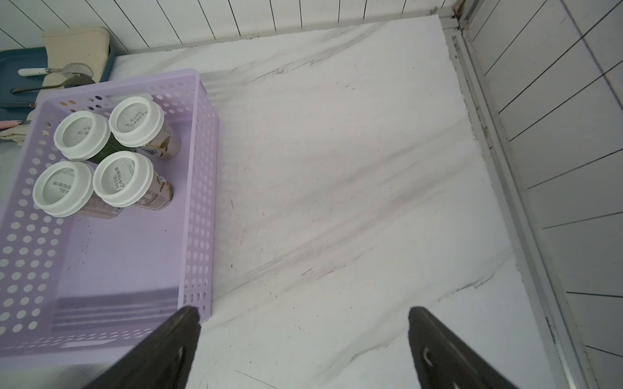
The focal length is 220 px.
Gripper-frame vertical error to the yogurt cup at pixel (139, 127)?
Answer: Up: 0.032 meters.
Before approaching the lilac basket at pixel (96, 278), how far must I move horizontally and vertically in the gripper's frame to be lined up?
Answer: Left: 0.306 meters and down: 0.159 meters.
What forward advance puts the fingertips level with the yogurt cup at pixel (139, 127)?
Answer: Approx. 0.236 meters.
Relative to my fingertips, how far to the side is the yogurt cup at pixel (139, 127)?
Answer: Left: 0.223 meters.
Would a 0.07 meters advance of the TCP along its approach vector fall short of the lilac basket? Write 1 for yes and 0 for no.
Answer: 1
